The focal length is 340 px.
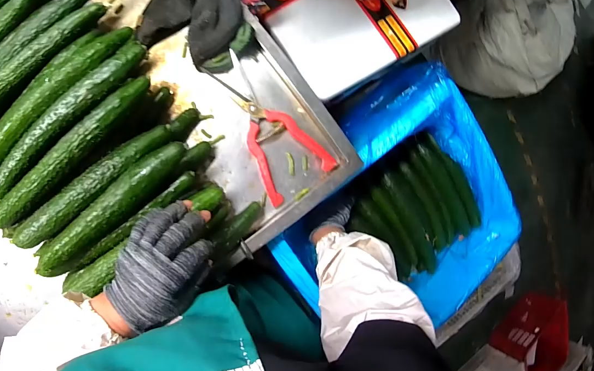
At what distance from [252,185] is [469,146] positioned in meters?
0.440

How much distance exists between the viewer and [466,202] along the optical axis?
69.2 centimetres

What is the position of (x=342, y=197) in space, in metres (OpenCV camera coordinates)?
(0.084, 0.023, 0.625)

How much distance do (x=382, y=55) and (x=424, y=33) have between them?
0.379 feet

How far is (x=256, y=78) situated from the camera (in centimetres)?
45.4

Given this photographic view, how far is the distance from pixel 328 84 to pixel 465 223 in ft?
1.523

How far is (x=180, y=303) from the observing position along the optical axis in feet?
1.012

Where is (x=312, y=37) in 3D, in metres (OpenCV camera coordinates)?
(0.032, -0.242, 0.520)

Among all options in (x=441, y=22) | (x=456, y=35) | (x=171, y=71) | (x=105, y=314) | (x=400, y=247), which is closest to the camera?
(x=105, y=314)

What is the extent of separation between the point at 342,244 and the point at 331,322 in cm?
13.2

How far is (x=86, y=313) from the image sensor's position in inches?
10.68

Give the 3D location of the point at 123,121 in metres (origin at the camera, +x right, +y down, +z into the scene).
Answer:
(-0.198, -0.072, 0.344)

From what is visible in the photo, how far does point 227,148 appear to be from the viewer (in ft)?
1.482

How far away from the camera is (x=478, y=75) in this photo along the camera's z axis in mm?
1238

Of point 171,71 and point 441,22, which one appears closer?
point 171,71

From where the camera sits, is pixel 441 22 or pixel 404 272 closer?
pixel 441 22

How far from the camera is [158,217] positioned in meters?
0.316

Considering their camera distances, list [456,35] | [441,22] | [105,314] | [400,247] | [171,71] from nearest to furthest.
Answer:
1. [105,314]
2. [171,71]
3. [441,22]
4. [400,247]
5. [456,35]

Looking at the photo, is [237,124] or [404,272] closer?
[237,124]

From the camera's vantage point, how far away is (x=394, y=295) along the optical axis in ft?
1.318

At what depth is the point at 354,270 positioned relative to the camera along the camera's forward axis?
0.473 metres

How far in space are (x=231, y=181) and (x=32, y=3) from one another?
396 mm

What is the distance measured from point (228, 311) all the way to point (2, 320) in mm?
465
